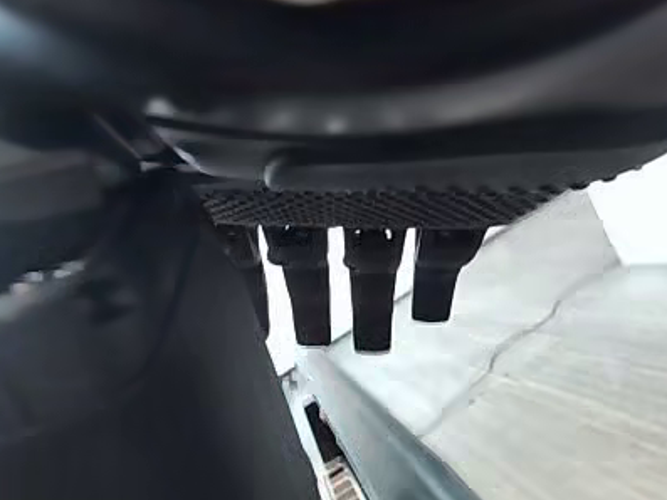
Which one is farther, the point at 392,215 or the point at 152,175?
the point at 392,215

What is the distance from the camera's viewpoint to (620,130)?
61mm

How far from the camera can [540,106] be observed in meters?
0.059

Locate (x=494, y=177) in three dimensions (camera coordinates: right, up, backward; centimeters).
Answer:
(2.1, 0.9, -6.6)

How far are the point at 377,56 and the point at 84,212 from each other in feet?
0.105

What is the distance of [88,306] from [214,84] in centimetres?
2.4

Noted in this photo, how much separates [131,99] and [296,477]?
4.6 centimetres

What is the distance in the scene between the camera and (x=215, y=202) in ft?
0.229

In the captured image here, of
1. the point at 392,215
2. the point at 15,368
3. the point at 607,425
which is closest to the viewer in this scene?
the point at 15,368

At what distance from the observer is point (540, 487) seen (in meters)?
0.119

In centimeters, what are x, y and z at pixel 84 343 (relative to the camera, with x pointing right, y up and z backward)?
(-2.1, -0.8, -4.4)

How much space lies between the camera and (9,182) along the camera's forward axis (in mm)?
48

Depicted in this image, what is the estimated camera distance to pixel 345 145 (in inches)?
2.31

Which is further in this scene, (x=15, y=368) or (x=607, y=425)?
(x=607, y=425)

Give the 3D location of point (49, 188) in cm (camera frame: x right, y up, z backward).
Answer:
(-2.6, 0.5, -4.9)

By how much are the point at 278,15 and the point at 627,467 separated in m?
0.123

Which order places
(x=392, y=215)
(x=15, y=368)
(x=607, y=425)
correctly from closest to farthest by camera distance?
1. (x=15, y=368)
2. (x=392, y=215)
3. (x=607, y=425)

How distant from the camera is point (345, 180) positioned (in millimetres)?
63

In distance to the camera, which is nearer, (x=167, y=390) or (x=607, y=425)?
(x=167, y=390)

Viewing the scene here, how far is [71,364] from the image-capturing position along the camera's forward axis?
0.144 ft

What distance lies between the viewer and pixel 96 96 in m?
0.050

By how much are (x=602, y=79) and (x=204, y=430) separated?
0.057 meters

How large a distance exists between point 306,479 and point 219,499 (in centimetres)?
1.7
